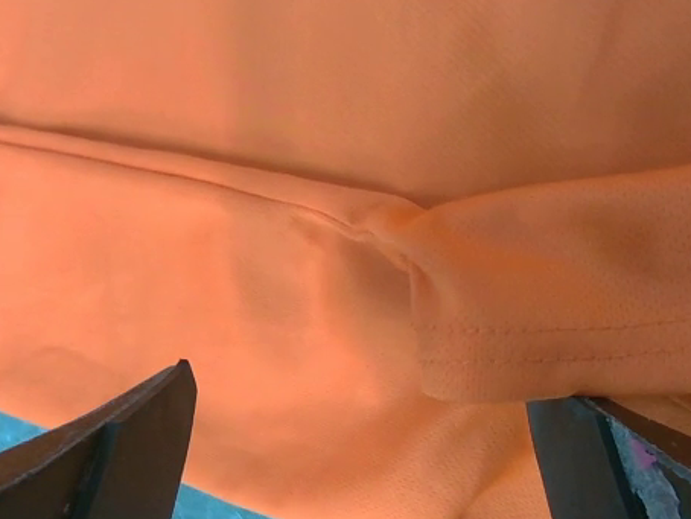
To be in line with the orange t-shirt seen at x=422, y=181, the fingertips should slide 0.017 m right.
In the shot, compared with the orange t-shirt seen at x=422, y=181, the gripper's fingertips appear lower.
